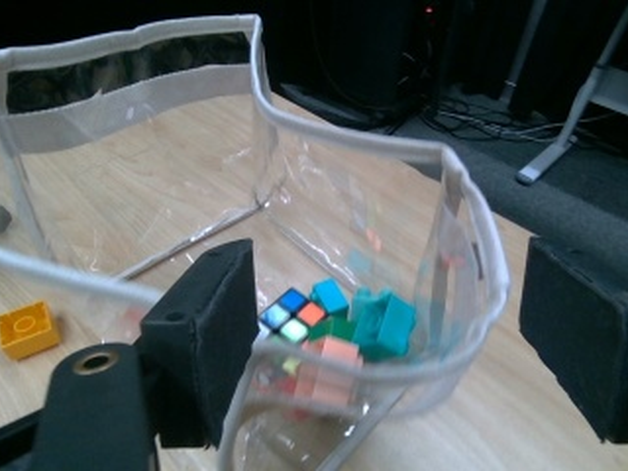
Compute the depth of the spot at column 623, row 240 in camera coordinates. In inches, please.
Roughly 54.0 inches.
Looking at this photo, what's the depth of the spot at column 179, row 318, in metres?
Roughly 0.070 metres.
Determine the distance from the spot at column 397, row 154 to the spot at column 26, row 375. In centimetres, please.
Roughly 31.2 centimetres.
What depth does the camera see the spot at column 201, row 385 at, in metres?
Roughly 0.069 metres.
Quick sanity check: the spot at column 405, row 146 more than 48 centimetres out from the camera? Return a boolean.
False
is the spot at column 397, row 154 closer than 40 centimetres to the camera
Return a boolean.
True
